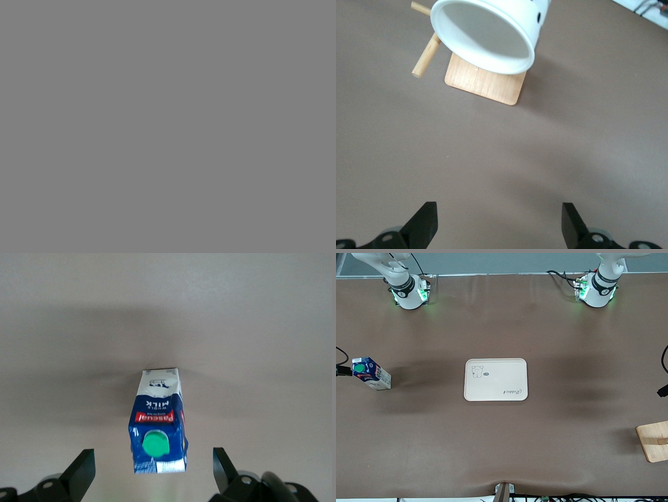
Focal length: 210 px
finger alignment to the cup at (483, 32): 19 millimeters to the left and 159 millimeters up
the cup at (483, 32) depth estimate: 213 millimeters
